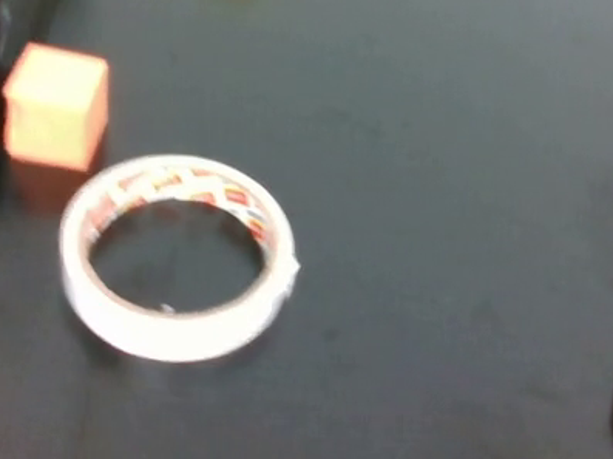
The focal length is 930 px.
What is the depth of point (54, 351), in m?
0.358
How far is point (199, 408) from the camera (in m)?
0.344
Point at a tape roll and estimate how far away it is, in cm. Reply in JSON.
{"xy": [147, 333], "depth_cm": 35.0}
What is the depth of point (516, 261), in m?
0.425
